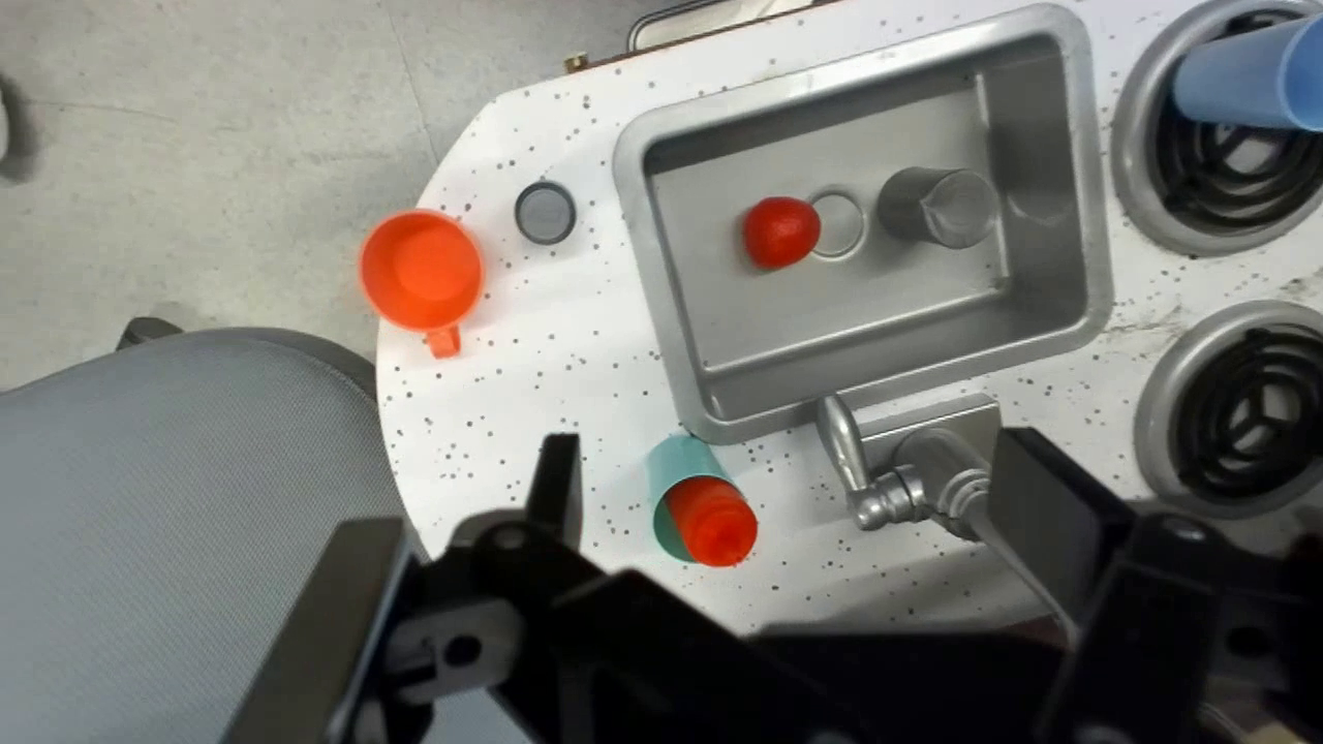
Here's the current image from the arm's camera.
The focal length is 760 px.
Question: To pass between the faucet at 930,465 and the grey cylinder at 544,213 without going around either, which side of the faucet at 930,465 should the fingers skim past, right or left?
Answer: left

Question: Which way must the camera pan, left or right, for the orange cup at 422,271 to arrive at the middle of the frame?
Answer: left

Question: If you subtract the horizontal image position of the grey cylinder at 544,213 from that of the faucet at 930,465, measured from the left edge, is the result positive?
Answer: yes

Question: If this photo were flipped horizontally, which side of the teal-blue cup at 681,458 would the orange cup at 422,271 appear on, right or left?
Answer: right

